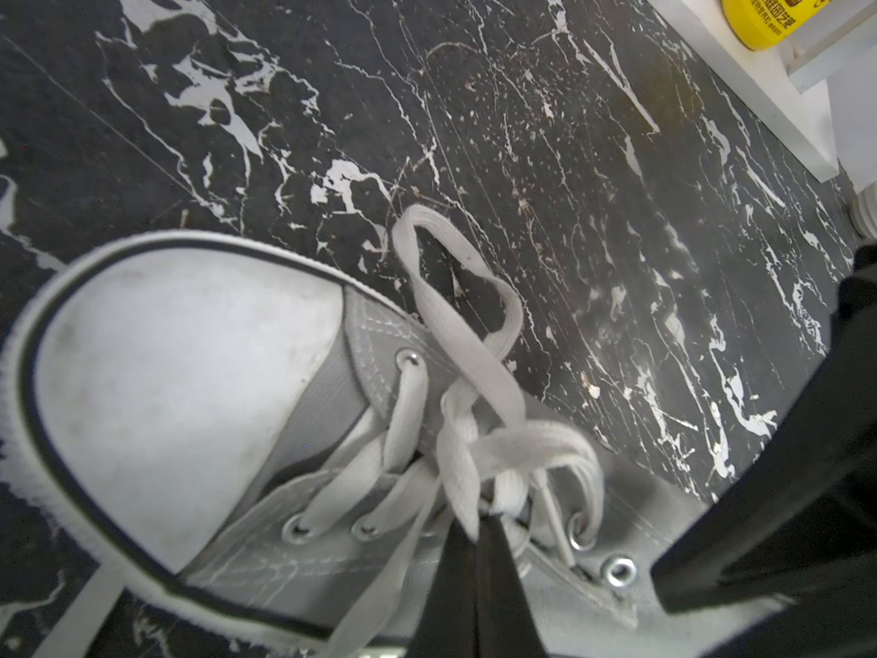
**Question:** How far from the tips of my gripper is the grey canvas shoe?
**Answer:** Roughly 6cm.

